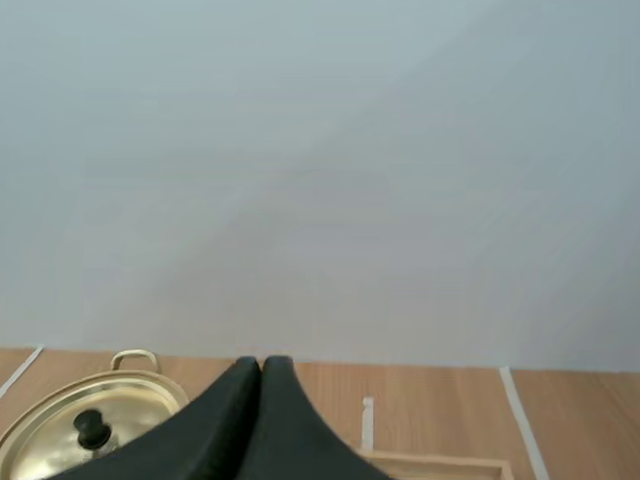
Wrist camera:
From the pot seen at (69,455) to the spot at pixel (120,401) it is 7 cm.
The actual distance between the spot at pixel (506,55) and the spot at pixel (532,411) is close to 36 cm.
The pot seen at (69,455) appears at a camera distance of 38 cm.
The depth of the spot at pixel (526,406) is 50 cm.
